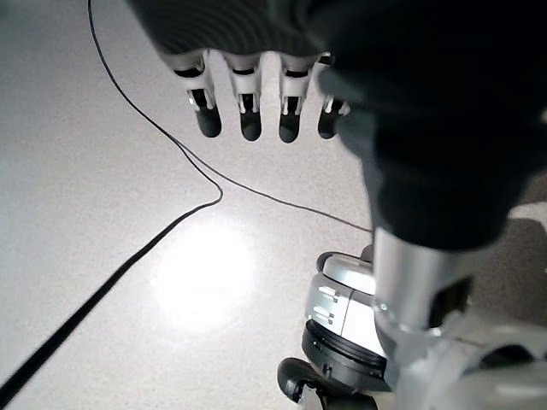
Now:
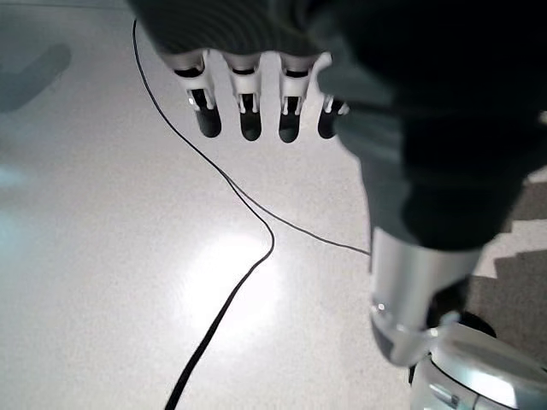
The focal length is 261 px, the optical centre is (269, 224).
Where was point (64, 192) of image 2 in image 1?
[18, 166]
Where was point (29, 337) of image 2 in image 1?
out of view
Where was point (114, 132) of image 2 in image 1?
[69, 105]
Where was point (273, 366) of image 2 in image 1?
[227, 323]
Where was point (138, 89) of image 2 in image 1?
[94, 61]
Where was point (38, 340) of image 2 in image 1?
out of view
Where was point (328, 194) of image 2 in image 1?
[280, 167]
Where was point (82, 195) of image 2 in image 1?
[37, 168]
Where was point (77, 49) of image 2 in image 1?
[29, 19]
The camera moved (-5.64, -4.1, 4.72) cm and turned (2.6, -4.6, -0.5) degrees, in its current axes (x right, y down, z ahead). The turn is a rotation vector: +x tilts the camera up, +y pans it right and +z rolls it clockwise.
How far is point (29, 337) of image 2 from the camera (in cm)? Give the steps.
In image 1: out of view, so can't triangulate
Depth by eye ≈ 66.0 cm
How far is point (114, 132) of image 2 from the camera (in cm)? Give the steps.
In image 1: (69, 105)
Lens distortion: small
Corrected for the turn = (69, 105) rotated by (-2.6, 4.6, 0.5) degrees = (105, 123)
Disparity in x = 105 − 114 = -9 px, too small to triangulate
Depth by eye ≈ 77.2 cm
